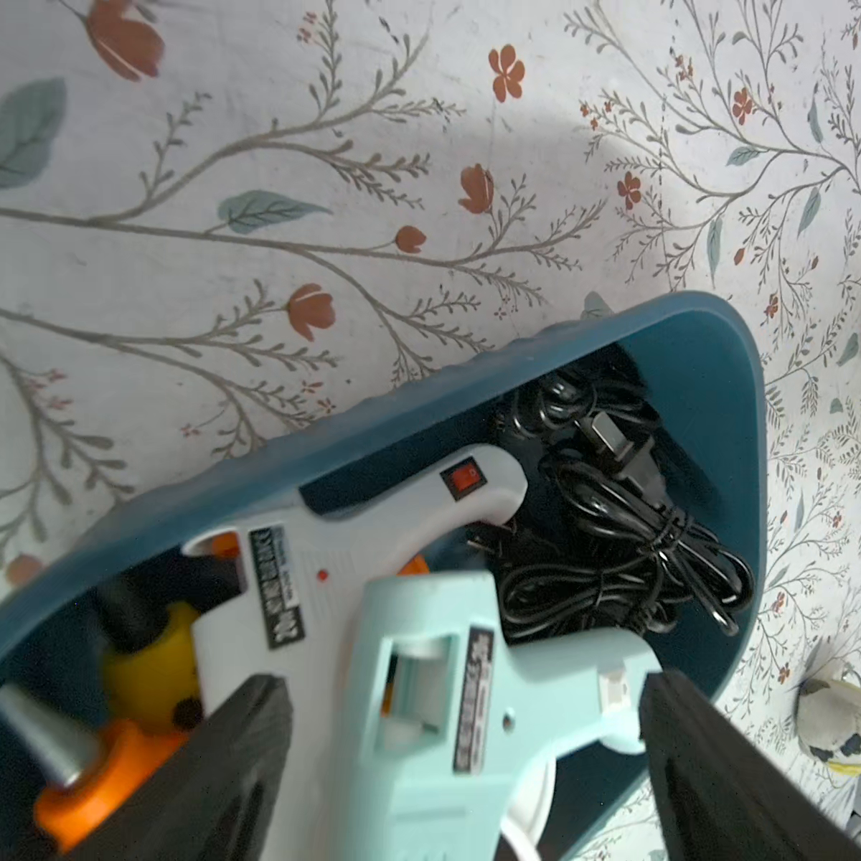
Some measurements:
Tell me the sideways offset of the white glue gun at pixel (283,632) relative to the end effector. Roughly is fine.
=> Left 5 centimetres.
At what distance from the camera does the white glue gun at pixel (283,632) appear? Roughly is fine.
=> 12 centimetres.
